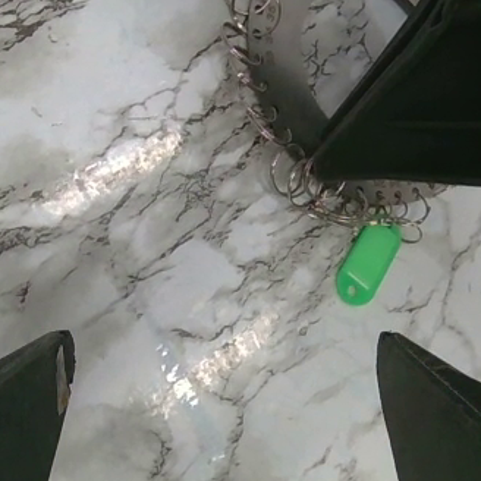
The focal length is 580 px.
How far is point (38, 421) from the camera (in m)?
0.13
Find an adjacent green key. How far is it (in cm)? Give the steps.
Pixel: (368, 260)
Edge pixels: (346, 303), (388, 226)
Size in pixels = √((388 − 346)² + (303 − 226)²) = 88 px
Physical size ≈ 4.3 cm
Distance from the camera = focal length × physical size / size in pixels = 580 × 4.3 / 88 = 28.3 cm
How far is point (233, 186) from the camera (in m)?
0.25
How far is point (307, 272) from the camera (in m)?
0.26
